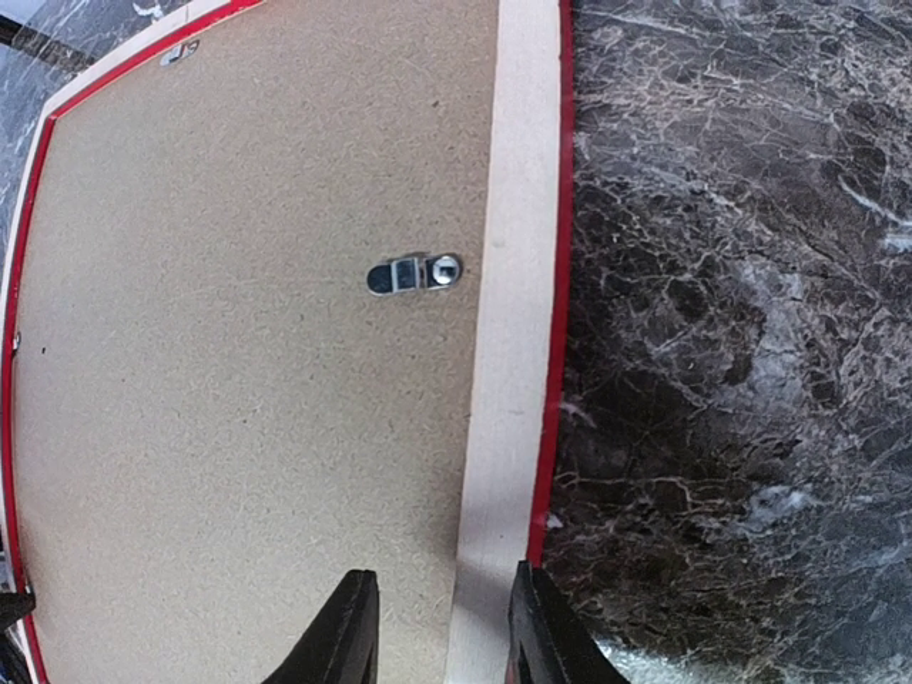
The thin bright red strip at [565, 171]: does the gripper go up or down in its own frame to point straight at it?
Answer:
up
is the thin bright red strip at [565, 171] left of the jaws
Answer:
no
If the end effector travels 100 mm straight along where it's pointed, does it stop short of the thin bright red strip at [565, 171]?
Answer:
no
